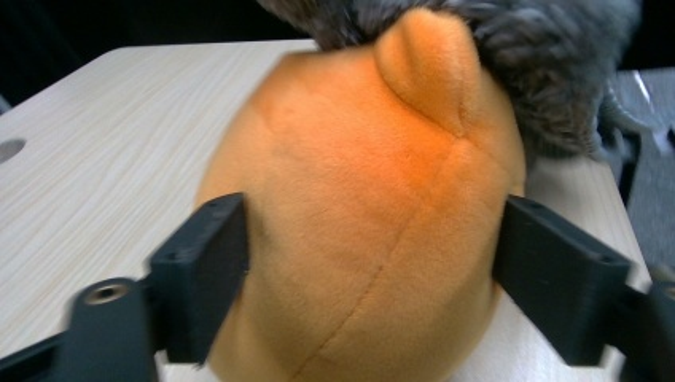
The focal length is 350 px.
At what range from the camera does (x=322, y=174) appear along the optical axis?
84 mm

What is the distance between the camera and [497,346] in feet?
0.484

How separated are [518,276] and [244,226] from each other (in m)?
0.070

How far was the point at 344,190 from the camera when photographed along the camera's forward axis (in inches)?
3.24

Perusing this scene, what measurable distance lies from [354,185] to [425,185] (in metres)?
0.017

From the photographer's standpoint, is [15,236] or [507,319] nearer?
[507,319]

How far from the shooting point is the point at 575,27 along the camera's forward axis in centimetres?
10.2

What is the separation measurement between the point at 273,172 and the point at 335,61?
0.152 feet

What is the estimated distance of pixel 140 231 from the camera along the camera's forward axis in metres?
0.230

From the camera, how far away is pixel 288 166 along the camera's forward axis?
8.8 cm

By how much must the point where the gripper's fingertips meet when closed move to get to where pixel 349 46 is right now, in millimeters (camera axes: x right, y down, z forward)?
(-6, -56, 3)

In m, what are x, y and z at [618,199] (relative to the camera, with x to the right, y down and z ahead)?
(0.158, 0.005, 0.193)

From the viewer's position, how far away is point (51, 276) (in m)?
0.214

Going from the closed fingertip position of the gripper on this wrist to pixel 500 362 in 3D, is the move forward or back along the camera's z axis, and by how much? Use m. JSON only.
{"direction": "forward", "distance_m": 0.029}

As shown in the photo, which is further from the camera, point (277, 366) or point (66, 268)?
point (66, 268)

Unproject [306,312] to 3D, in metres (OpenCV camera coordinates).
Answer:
(-0.007, 0.029, 0.082)

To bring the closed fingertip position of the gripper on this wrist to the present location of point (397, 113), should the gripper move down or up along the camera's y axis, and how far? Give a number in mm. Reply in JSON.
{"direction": "up", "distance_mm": 30}

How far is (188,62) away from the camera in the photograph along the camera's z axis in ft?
1.407

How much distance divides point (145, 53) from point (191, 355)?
0.529 meters

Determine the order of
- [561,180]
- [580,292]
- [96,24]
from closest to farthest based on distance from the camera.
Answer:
[580,292] → [561,180] → [96,24]

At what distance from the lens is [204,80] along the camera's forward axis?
0.384 metres

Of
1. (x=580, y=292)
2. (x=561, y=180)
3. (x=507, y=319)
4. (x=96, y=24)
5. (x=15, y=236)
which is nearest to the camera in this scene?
(x=580, y=292)

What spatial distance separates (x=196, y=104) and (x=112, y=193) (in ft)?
0.413

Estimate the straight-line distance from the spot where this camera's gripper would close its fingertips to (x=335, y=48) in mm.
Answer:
56

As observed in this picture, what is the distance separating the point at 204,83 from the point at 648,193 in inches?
46.45

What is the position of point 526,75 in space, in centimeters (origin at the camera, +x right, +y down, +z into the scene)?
(6.0, -3.7, 10.9)

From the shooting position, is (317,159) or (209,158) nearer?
(317,159)
